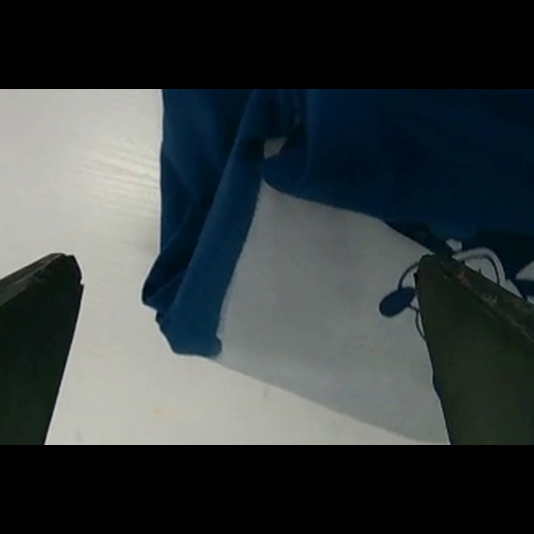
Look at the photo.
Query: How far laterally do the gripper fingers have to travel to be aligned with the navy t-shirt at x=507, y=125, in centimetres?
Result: 8.3 centimeters to the right
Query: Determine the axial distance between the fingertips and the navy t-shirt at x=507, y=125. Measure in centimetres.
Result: about 6.4 centimeters
